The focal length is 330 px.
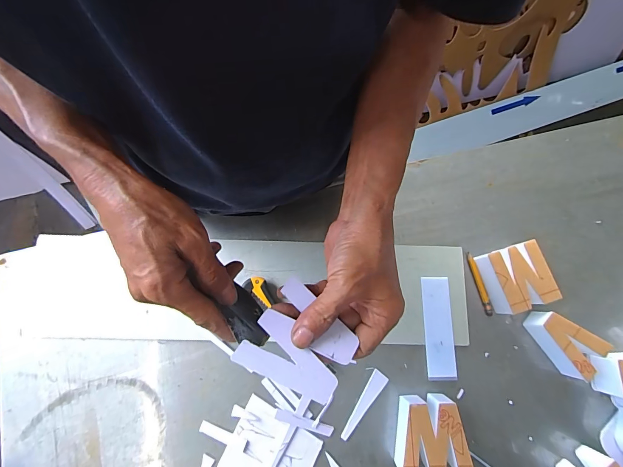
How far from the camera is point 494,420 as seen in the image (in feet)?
1.42

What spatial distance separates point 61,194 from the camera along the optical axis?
3.743 ft

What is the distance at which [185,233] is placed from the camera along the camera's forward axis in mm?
236

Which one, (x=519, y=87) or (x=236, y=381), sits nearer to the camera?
(x=236, y=381)

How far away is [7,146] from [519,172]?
136.1 cm

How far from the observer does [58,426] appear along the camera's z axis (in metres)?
0.42

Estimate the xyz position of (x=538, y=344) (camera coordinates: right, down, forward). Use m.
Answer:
(0.314, 0.154, 0.453)

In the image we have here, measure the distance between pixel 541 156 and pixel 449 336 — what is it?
324 millimetres

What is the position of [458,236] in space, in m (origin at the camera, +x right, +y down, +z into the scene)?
(0.224, 0.004, 0.500)

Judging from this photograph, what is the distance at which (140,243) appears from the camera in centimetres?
22.4

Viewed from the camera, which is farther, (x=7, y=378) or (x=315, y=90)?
(x=7, y=378)

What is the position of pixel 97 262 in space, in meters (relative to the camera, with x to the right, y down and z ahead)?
(-0.308, 0.041, 0.470)

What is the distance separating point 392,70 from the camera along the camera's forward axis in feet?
0.96

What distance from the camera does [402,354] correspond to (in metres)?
0.45

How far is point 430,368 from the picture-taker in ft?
1.45

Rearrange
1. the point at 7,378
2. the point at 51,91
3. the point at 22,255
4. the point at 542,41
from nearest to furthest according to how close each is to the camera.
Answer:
the point at 51,91 → the point at 7,378 → the point at 22,255 → the point at 542,41

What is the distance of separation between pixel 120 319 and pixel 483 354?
1.646 feet

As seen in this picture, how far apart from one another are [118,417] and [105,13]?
1.494 ft

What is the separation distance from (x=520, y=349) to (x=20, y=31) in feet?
1.99

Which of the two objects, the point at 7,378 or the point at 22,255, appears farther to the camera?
the point at 22,255

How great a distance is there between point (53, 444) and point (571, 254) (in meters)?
0.76

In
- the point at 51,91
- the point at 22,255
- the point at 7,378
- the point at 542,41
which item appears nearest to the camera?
the point at 51,91

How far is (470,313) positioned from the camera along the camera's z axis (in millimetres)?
461
